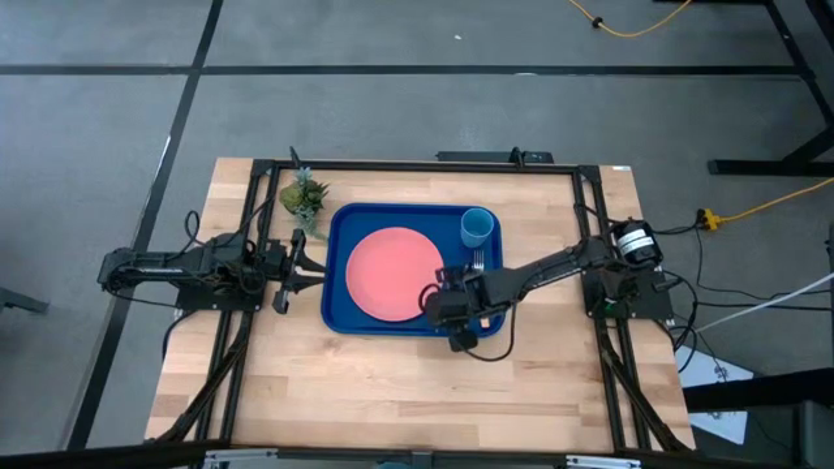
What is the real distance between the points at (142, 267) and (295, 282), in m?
0.323
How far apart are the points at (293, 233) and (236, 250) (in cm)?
13.4
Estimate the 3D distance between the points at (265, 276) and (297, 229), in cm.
12.0
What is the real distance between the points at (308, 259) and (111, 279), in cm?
42.3
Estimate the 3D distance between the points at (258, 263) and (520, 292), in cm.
52.9
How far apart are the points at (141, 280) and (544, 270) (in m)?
0.873
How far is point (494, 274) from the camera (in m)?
0.759
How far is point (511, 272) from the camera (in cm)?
74.5
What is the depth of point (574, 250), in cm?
69.1
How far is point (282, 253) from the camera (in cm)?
82.4
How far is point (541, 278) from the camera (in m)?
0.714
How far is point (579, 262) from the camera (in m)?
0.682
